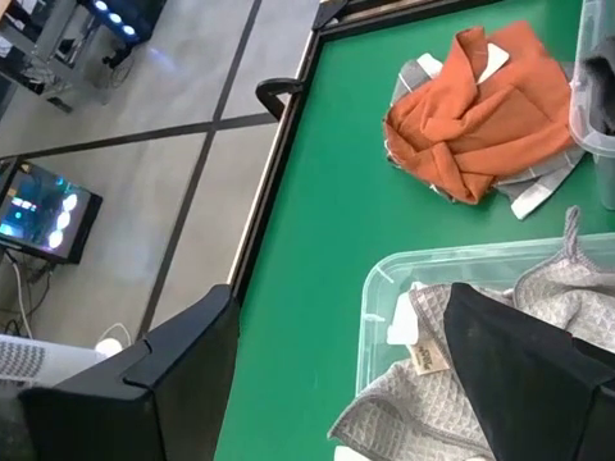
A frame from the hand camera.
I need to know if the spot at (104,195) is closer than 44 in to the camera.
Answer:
no
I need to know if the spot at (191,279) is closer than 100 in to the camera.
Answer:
yes
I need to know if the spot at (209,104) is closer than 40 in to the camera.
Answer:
no
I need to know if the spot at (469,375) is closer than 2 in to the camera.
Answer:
no
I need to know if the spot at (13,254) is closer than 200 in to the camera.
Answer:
yes
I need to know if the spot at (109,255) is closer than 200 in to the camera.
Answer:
yes
